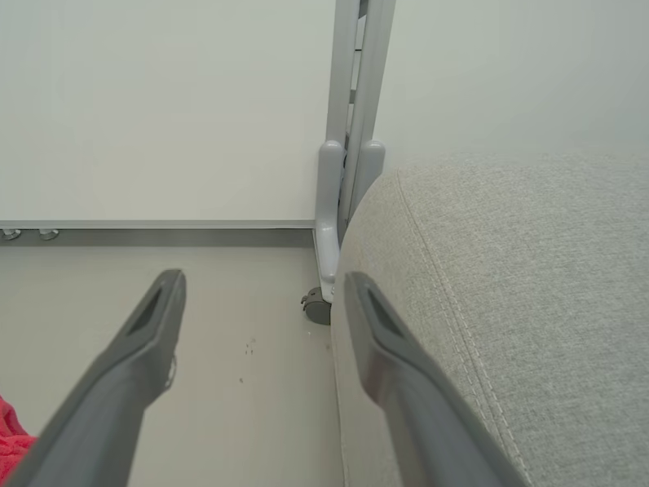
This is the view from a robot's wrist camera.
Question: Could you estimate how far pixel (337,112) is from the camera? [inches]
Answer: 27.7 in.

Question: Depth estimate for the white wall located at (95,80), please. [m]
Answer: 0.617 m.

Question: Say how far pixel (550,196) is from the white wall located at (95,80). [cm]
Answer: 65.6 cm.

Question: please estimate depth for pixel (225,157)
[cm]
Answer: 72.1 cm.

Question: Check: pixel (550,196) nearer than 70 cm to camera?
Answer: Yes.

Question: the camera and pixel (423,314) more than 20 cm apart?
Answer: Yes.

